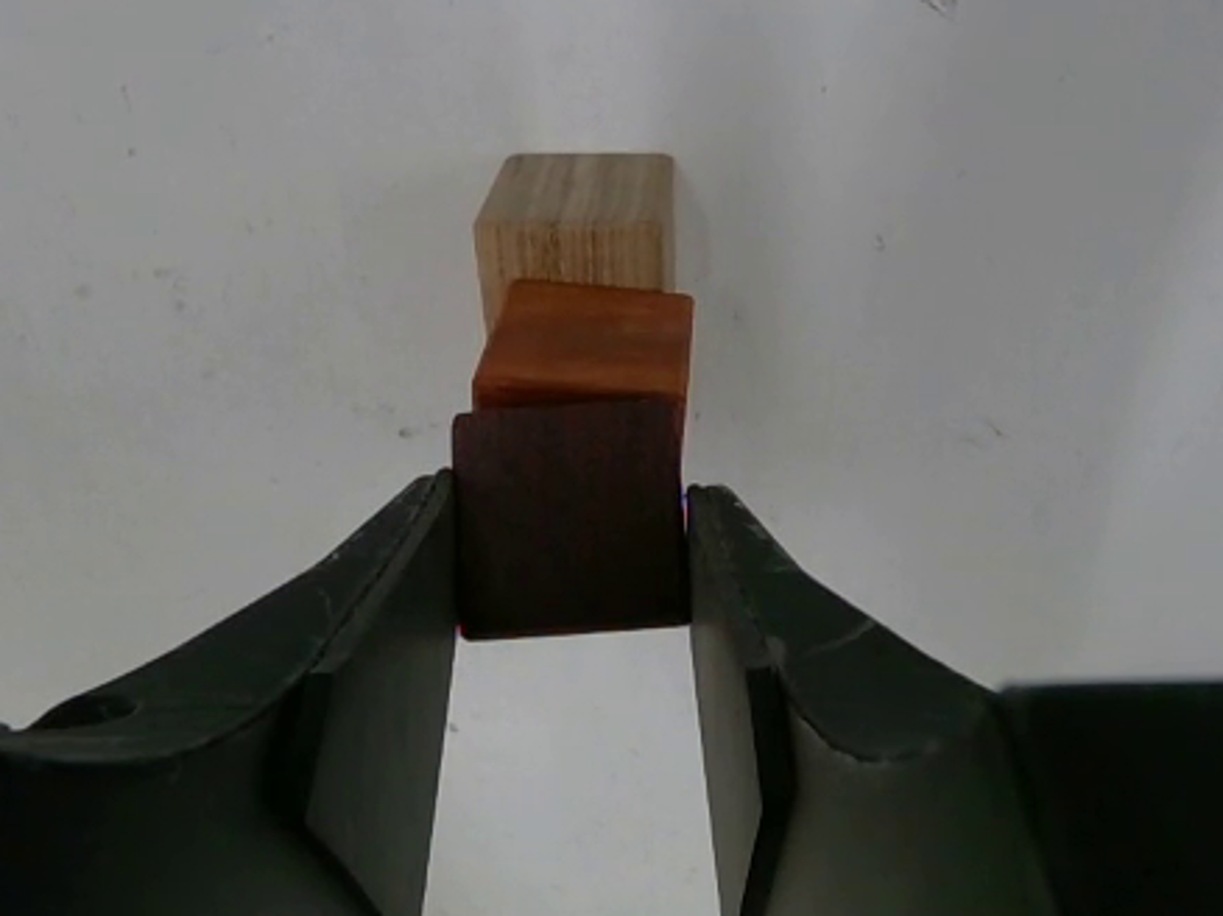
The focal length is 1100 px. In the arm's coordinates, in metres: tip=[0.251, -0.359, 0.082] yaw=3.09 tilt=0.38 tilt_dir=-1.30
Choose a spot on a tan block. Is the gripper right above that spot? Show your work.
Tan block: at (565, 216)
Spot straight below the gripper: (571, 506)
Gap right in the picture ≈ -0.007 m
Gap up in the picture ≈ 0.027 m
Picture right, in the arm's axes = (cos(yaw), sin(yaw)) = (cos(3.09), sin(3.09)) = (-0.999, 0.052)
Picture up, in the arm's axes = (-sin(yaw), cos(yaw)) = (-0.052, -0.999)
Move = gap right · picture right + gap up · picture up = -0.007 · (-0.999, 0.052) + 0.027 · (-0.052, -0.999) = (0.006, -0.027) m
Target = tip + move = (0.251, -0.359) + (0.006, -0.027) = (0.257, -0.386) m
Length of the move = √(0.006² + (-0.027)²) = 0.028 m
Lined up (within 0.02 m)? 0.028 ≥ 0.02, so no
